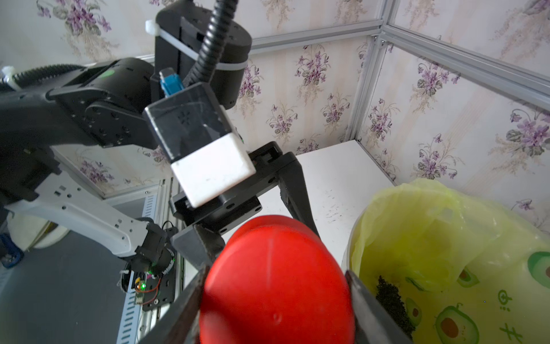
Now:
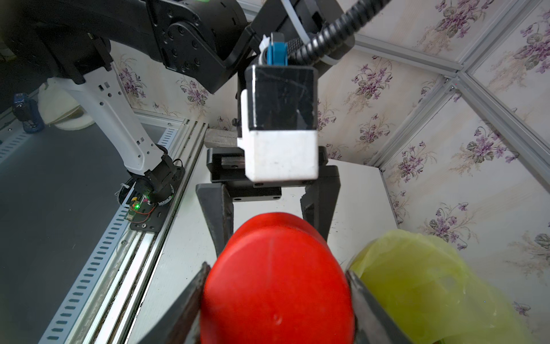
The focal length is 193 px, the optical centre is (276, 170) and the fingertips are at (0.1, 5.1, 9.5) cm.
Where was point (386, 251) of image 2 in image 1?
[379, 215]
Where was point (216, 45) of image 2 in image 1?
[135, 106]
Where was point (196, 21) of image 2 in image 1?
[108, 95]
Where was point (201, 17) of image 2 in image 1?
[110, 90]
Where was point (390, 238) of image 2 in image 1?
[377, 201]
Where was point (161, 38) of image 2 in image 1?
[85, 124]
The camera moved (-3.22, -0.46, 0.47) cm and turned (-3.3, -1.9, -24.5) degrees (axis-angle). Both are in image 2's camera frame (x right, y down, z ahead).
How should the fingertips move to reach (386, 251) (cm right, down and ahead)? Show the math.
Same point in image 1: (379, 215)
Lens distortion: small, but non-square pixels can throw off triangulation
Depth ≈ 27.1 cm
Right of the camera ≈ 15.3 cm
Down from the camera ≈ 10.6 cm
From the fingertips = (right, down, depth) − fingertips = (15.3, 10.6, 27.1) − (0.1, 5.1, 9.5) = (15.2, 5.5, 17.6) cm
Between the fingers? no
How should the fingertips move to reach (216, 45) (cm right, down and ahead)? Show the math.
Same point in image 1: (135, 106)
Lens distortion: small
Corrected for the turn = (135, 106) rotated by (3.3, 1.9, 24.5) degrees = (182, 43)
Disparity in x = 182 − 216 = -34 px
Pixels from centre = 182 − 276 = -94 px
Depth = (focal length × move right − pixels from centre × move ahead) / disparity = (193 × (-3.22) − (-94) × 0.47) / (-34) = (-621.46 − (-44.18)) / (-34) = -577.28 / (-34) = 17.0 cm
Right of the camera ≈ -5.3 cm
Down from the camera ≈ -10.3 cm
From the fingertips = (right, down, depth) − fingertips = (-5.3, -10.3, 17.0) − (0.1, 5.1, 9.5) = (-5.4, -15.4, 7.5) cm
Between the fingers? no
